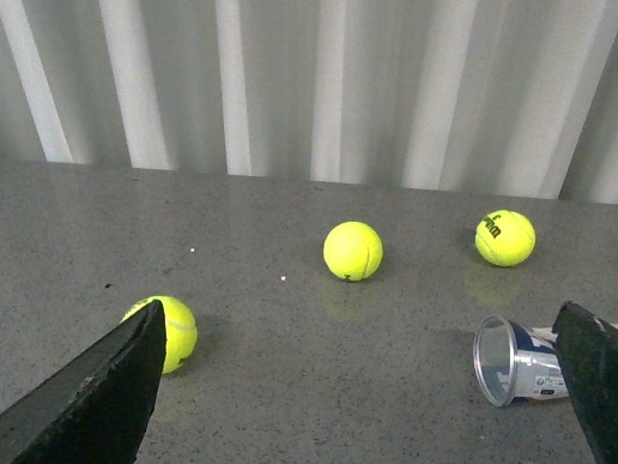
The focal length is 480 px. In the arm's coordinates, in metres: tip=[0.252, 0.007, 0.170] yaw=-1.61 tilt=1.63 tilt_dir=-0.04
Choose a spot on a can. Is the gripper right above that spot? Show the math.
Can: at (517, 367)
Going straight down, the gripper lands: below the picture
Gap right in the picture ~ 0.161 m
Gap up in the picture ~ 0.206 m
Picture right, in the arm's axes = (cos(yaw), sin(yaw)) = (cos(-1.61), sin(-1.61)) = (-0.039, -0.999)
Picture up, in the arm's axes = (-sin(yaw), cos(yaw)) = (0.999, -0.039)
Move = gap right * picture right + gap up * picture up = 0.161 * (-0.039, -0.999) + 0.206 * (0.999, -0.039) = (0.200, -0.169) m
Goal = tip + move = (0.252, 0.007) + (0.200, -0.169) = (0.452, -0.162) m
Length of the move = sqrt(0.200**2 + (-0.169)**2) = 0.262 m
Lined up (within 0.02 m)? 0.262 >= 0.02, so no
